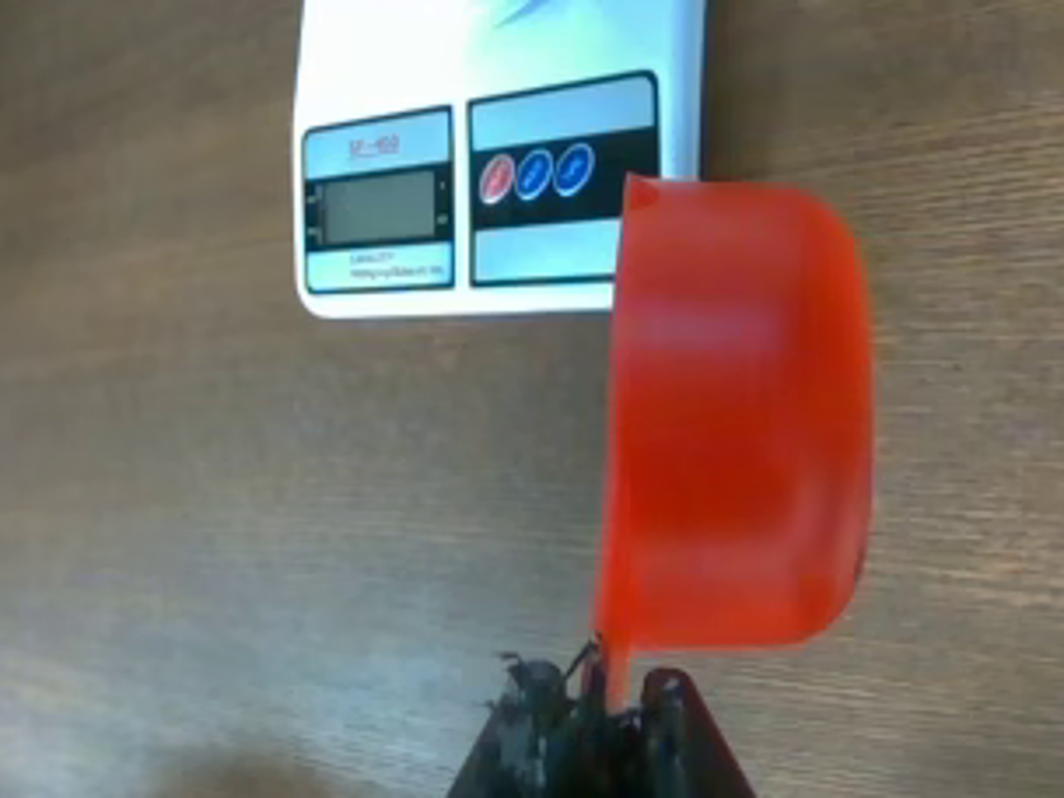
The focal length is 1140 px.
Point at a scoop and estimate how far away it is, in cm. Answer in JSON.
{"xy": [736, 537], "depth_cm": 9.7}
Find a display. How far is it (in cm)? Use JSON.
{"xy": [376, 204], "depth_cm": 36.3}
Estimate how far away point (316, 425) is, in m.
0.39
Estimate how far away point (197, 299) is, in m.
0.44
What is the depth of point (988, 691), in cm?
25.6
